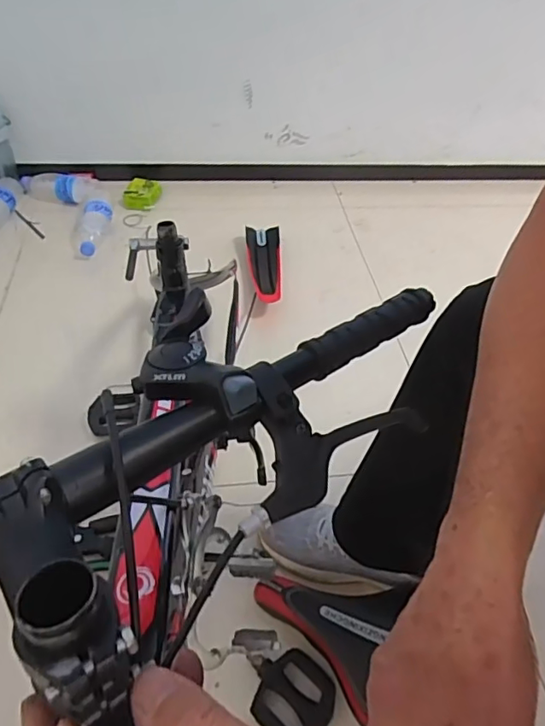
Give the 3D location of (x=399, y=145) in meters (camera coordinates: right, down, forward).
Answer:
(0.369, -0.634, 1.515)

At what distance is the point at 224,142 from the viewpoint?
54.29 inches

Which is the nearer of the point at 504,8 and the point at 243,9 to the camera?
the point at 243,9

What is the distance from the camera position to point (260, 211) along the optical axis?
1370 mm

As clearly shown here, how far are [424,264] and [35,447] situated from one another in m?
0.96

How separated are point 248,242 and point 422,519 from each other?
0.80 metres

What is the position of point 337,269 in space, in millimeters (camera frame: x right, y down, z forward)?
(154, -223, 1255)

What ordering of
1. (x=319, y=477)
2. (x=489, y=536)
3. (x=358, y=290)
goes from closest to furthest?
(x=489, y=536), (x=319, y=477), (x=358, y=290)

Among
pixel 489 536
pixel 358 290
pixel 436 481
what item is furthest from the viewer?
pixel 358 290

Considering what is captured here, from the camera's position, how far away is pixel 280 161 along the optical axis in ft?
4.74

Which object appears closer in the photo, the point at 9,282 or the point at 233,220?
the point at 9,282

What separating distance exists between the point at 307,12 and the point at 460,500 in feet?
3.97

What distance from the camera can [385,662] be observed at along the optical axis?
0.977ft

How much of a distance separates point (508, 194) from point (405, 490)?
3.749 feet

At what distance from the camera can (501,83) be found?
4.727ft

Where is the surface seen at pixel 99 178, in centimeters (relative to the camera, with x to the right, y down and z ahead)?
(-44.3, -47.4, 134.9)

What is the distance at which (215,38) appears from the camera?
1209 millimetres

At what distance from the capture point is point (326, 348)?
0.35 metres

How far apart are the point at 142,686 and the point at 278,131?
1.40 m

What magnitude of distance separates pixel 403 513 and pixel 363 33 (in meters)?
1.14

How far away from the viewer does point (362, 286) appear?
1250 millimetres

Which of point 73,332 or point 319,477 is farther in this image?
point 73,332

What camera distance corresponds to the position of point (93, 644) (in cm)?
20.0
